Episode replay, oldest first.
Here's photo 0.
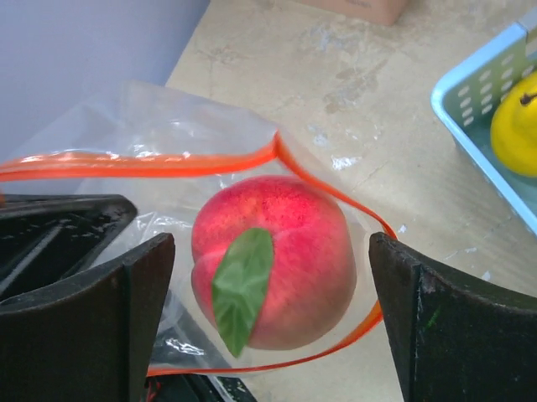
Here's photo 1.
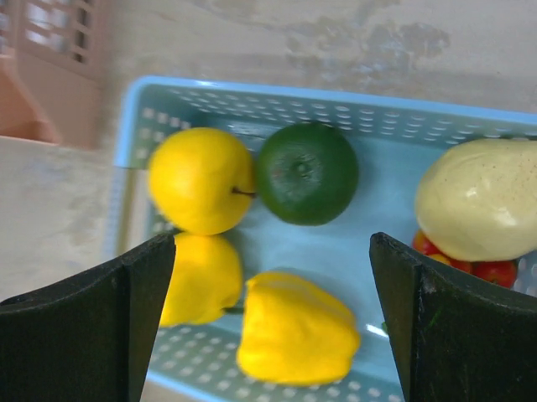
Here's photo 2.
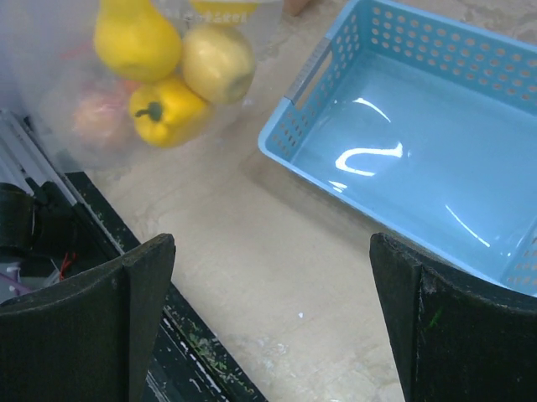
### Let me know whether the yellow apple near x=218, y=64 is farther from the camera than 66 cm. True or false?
false

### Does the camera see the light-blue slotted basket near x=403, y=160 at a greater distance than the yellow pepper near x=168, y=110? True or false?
true

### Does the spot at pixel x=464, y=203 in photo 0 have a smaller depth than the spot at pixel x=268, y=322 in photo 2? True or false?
true

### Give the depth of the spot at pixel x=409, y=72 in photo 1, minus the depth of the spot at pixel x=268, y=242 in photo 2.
-15.8 cm

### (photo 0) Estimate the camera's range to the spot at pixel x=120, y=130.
52.4 cm

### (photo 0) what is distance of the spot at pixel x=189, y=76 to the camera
47.5 cm

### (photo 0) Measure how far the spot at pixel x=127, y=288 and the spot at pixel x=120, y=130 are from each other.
48.8 cm

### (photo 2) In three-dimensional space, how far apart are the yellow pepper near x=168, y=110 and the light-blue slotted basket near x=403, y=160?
26.6 cm

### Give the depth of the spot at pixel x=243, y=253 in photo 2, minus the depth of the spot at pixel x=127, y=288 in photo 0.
31.6 cm

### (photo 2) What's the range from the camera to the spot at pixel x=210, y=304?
41.6 cm

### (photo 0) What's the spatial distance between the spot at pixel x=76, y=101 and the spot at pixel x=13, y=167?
40.1 cm

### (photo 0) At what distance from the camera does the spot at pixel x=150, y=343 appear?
12.1 cm

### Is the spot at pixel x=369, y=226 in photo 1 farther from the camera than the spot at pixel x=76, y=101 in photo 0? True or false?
false

